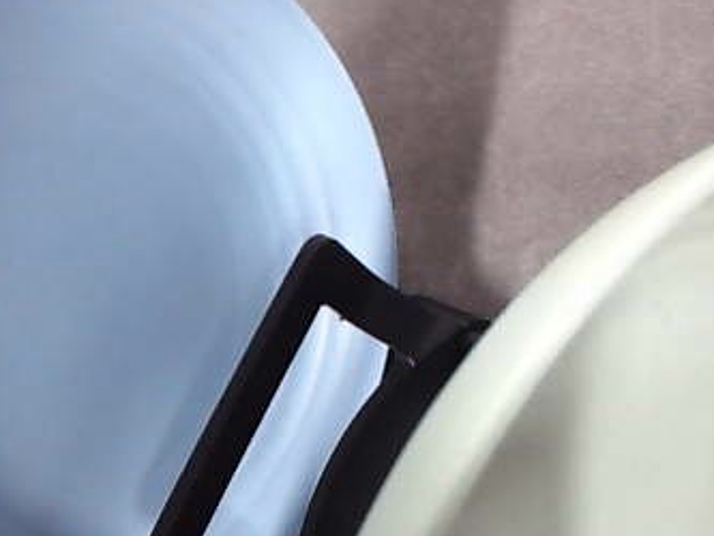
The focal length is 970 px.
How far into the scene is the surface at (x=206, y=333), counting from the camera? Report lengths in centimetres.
27.3
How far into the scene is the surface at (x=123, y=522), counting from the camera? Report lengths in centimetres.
27.0
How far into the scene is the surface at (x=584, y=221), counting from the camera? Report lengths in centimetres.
30.1
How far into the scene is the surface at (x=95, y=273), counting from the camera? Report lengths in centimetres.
25.3
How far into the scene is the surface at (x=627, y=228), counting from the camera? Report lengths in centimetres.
11.1
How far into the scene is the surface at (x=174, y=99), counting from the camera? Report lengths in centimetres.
25.1
